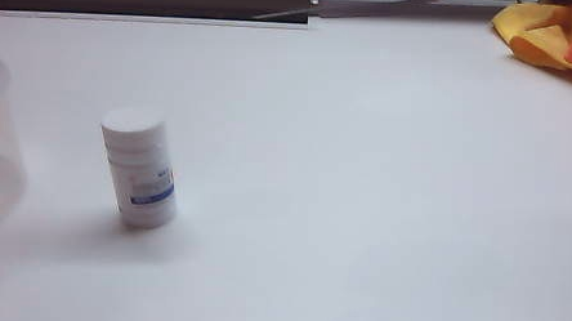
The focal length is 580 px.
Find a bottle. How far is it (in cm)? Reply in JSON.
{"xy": [133, 130], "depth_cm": 30.7}
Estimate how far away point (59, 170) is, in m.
0.39
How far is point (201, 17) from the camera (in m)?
0.67
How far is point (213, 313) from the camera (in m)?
0.29
